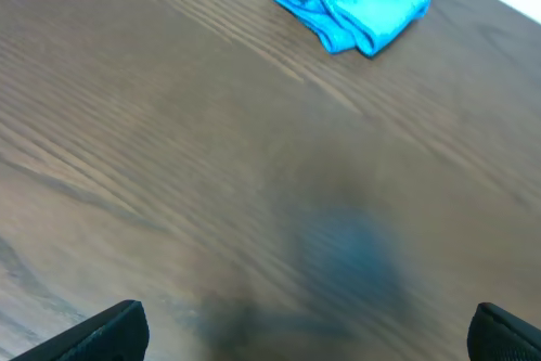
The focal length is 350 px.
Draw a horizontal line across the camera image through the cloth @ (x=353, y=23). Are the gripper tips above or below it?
Below

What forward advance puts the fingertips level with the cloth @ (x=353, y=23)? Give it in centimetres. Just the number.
31.5

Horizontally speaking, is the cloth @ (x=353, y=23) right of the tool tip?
Yep

